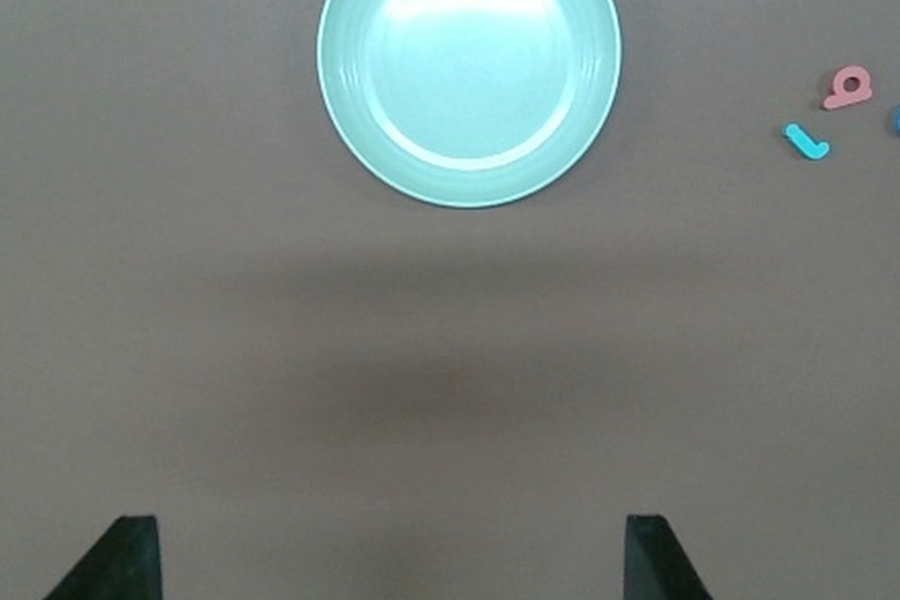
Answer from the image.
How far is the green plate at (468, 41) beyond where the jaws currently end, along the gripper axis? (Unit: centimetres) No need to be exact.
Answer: 38
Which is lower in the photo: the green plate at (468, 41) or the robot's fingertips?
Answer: the robot's fingertips
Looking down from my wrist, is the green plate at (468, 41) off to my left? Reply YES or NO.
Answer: NO
